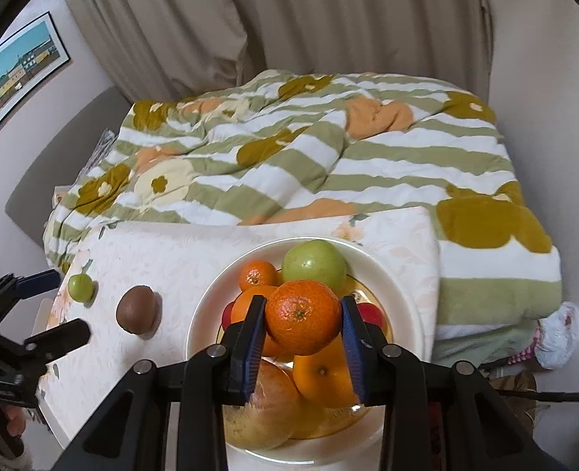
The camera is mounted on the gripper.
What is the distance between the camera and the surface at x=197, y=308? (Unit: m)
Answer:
0.219 metres
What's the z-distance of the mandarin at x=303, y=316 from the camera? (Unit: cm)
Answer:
10.0 centimetres
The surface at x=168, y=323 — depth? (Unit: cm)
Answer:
25.8 centimetres
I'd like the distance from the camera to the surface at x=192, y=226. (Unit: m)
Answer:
0.366 metres
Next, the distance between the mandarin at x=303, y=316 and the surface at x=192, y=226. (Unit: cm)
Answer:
31.3 centimetres
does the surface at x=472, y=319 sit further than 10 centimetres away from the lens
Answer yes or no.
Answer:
yes
